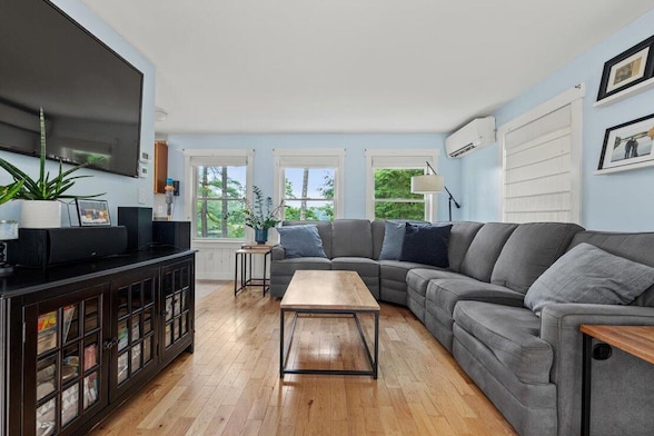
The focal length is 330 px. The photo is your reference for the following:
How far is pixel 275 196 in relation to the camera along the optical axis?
5.29 m

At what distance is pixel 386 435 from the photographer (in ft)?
5.08

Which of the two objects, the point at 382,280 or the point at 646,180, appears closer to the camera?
the point at 646,180

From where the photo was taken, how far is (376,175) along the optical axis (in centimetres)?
530

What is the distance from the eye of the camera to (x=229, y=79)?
3.22 metres

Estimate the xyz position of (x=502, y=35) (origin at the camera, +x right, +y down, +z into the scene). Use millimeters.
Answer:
(1277, -1338, 2466)

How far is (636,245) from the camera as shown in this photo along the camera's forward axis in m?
1.85

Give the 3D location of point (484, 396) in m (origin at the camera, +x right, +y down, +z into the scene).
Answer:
(0.89, 1.01, 1.91)

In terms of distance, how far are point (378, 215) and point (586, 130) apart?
2.98 meters

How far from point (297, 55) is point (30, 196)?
6.90 ft

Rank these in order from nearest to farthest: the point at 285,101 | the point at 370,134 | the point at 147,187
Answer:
the point at 147,187 → the point at 285,101 → the point at 370,134

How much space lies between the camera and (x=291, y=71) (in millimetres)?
3059

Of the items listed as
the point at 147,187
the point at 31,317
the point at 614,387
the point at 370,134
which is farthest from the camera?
the point at 370,134

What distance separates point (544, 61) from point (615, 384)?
2564 mm

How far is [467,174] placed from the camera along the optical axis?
16.1 ft

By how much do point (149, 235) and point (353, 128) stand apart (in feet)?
11.2

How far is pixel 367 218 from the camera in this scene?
5245mm

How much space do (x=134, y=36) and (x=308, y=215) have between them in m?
3.39

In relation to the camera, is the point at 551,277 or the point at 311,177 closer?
the point at 551,277

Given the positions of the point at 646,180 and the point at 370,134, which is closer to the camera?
the point at 646,180

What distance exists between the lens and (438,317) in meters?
2.63

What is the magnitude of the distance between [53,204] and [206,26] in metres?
1.58

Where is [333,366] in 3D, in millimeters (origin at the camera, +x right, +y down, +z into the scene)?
(39, 1003, 2251)
